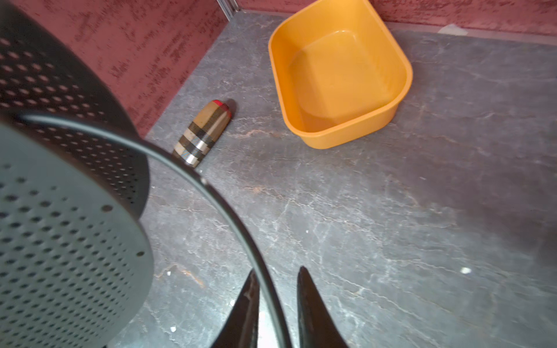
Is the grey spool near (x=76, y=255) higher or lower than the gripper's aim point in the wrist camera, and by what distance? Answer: 1.1 in up
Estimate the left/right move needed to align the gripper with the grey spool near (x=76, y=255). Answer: 2.8 in left
